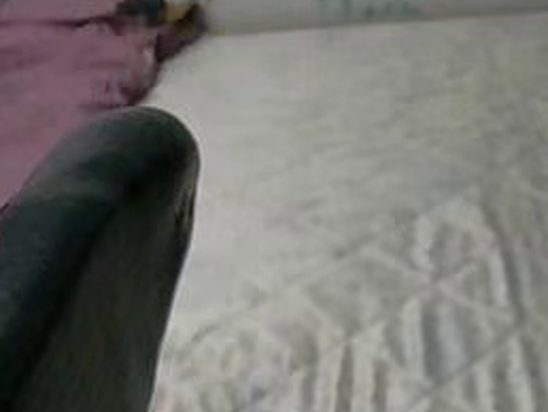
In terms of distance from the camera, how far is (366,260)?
2.647ft

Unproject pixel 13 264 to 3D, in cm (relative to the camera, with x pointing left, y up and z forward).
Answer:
(2.0, -0.4, 7.2)

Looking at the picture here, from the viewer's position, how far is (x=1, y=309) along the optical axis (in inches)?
2.69

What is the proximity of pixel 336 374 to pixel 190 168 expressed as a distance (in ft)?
1.97

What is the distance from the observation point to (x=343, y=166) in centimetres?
97.1

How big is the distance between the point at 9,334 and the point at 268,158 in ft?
3.13

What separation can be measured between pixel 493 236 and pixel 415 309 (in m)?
0.13

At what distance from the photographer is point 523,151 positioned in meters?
0.94

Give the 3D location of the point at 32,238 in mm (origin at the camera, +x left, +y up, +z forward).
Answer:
(19, -2, 75)

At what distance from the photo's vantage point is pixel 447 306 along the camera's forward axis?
0.73m

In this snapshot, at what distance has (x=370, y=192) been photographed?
915mm

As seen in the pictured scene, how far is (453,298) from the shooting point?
739 millimetres

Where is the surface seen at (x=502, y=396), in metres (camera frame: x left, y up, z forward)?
(-0.166, -0.138, 0.631)

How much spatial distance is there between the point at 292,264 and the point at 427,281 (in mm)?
130

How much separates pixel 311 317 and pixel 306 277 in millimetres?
58

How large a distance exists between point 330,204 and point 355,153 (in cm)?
11.0

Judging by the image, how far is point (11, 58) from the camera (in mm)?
1311

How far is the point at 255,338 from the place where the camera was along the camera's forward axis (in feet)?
2.42
